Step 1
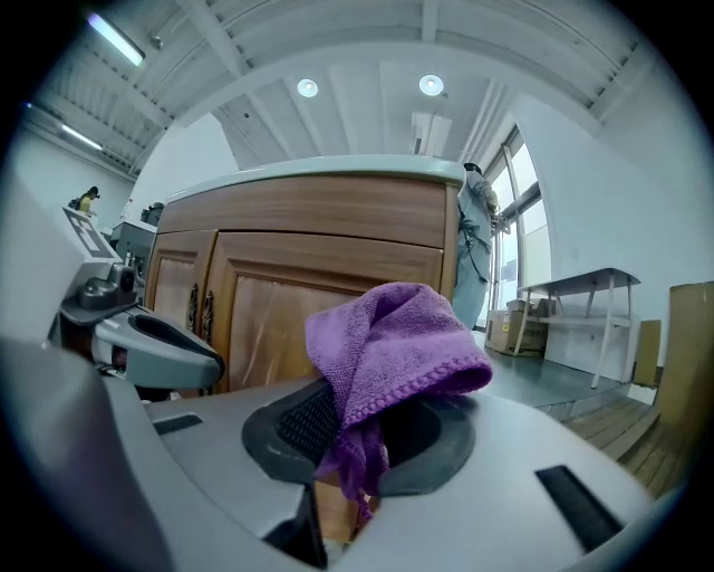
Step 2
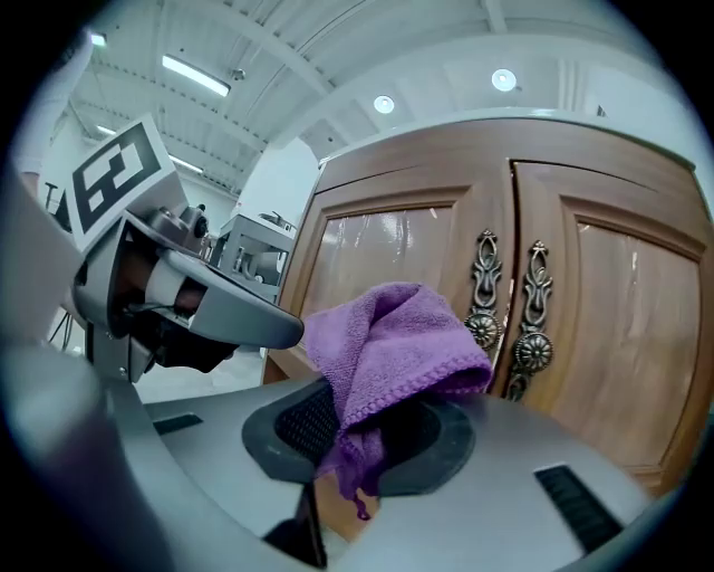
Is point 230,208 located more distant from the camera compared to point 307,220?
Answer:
Yes
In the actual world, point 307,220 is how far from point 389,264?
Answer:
0.176 meters
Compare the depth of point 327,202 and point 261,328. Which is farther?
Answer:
Point 327,202
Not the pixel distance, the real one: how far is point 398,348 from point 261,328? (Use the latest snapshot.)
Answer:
0.085 meters
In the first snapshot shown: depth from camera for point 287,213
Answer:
0.172 meters
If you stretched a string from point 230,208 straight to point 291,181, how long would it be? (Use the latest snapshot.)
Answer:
2.733 meters
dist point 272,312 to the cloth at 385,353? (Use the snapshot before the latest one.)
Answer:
0.137 meters
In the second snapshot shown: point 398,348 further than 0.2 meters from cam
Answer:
No
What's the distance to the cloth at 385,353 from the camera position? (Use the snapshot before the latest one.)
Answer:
0.081 meters
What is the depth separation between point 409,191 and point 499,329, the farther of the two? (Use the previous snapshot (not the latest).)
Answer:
1.463 meters
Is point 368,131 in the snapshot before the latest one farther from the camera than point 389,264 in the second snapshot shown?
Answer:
Yes
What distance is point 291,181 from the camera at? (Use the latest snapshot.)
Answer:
3.251 meters
